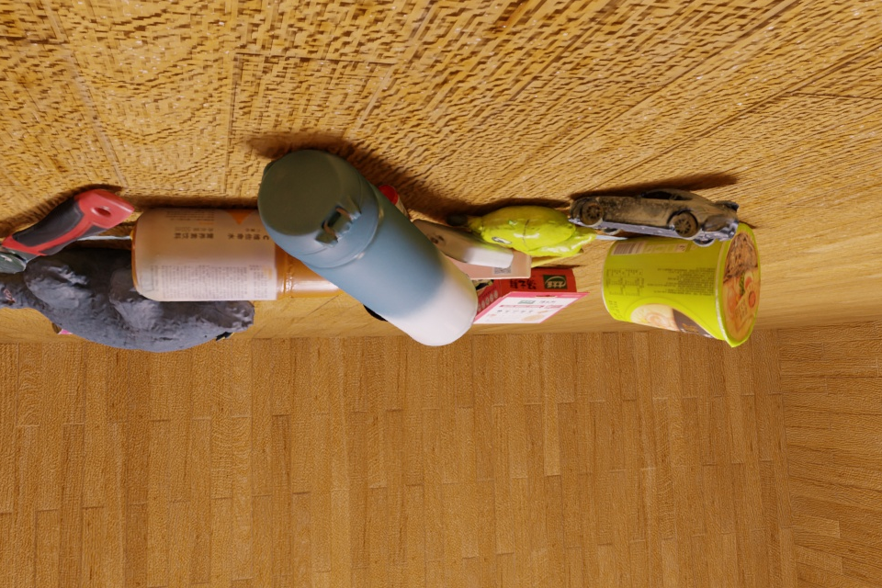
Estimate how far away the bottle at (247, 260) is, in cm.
62.7
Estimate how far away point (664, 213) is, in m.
0.59
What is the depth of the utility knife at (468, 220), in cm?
72.5
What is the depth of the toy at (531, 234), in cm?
66.3
